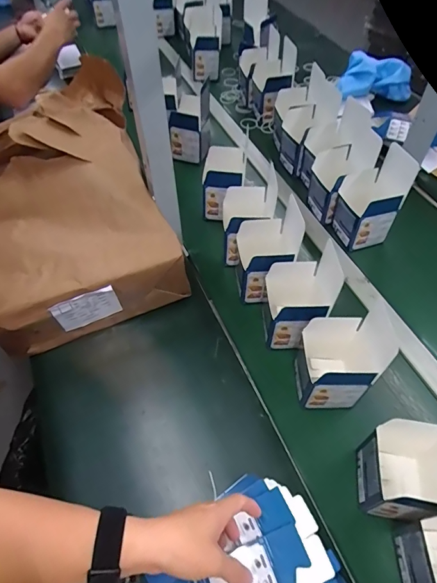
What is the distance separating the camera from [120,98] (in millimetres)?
818

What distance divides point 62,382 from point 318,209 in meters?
0.582

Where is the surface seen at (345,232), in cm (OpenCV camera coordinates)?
(24.7, -11.6, 75.0)

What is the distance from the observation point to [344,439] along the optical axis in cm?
56.7

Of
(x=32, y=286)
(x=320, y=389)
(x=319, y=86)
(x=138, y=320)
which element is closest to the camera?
(x=320, y=389)

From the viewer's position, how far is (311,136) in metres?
0.795

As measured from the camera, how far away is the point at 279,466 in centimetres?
52.9

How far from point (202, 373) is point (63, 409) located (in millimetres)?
222

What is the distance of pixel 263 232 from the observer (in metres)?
0.655

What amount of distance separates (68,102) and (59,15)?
0.337 meters

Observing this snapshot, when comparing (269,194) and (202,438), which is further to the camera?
(269,194)

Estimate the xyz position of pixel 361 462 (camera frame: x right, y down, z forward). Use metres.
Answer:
(0.191, 0.228, 0.514)

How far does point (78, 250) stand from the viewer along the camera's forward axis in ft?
2.013

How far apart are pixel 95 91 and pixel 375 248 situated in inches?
26.98

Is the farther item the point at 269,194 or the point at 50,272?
the point at 269,194

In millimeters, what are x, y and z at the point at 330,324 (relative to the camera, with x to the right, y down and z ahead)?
(158, 46, 539)

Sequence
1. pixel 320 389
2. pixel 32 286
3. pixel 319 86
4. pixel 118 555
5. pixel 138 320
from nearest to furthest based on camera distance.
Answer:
pixel 118 555 < pixel 320 389 < pixel 32 286 < pixel 138 320 < pixel 319 86

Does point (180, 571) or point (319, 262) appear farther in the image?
point (319, 262)

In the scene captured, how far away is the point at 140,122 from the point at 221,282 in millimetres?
310

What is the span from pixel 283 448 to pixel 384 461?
0.135 m

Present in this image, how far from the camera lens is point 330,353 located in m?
0.597

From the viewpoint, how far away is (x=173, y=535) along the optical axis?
12.92 inches

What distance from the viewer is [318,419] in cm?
61.1
